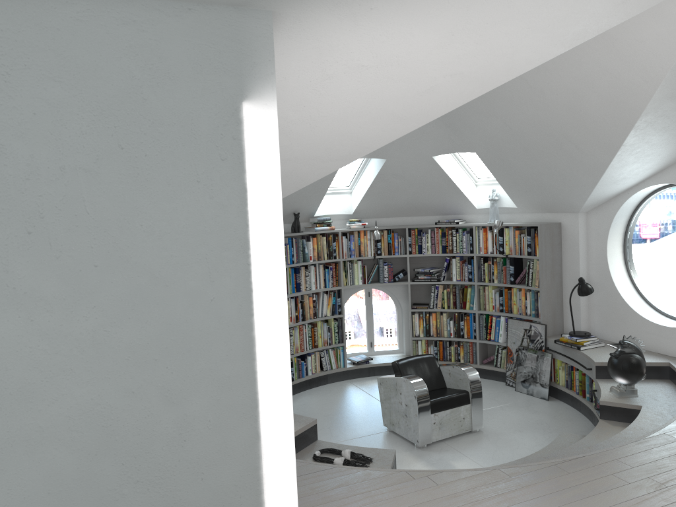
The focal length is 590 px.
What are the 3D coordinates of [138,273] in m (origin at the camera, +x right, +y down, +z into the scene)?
(-0.83, 0.16, 2.42)

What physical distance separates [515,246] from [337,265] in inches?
91.4

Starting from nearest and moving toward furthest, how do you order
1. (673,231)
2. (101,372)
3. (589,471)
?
(101,372)
(589,471)
(673,231)

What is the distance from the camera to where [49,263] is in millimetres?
2291

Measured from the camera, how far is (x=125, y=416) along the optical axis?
2.42m

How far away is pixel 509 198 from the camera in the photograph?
7.55 meters

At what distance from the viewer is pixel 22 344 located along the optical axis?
2264 millimetres

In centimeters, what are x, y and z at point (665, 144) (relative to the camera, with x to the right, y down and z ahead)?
(294, -82, 525)

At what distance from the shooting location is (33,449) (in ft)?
7.52

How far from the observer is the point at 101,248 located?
7.76 ft

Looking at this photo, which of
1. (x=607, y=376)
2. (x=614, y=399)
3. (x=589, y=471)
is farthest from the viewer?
(x=607, y=376)

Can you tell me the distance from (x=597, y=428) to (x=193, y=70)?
4584mm

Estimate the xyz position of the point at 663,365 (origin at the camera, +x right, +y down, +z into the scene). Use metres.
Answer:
(3.24, 1.29, 5.81)

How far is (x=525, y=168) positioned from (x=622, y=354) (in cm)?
218

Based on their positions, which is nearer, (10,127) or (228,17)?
(10,127)

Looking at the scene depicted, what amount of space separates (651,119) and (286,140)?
9.76 ft

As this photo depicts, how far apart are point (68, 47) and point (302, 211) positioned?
541 cm

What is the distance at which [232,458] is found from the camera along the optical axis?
2612mm

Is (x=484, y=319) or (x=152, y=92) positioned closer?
(x=152, y=92)

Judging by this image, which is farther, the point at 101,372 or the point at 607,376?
the point at 607,376

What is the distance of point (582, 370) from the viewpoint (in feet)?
20.7

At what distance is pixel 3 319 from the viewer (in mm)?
2235

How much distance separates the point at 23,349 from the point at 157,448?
0.68 m
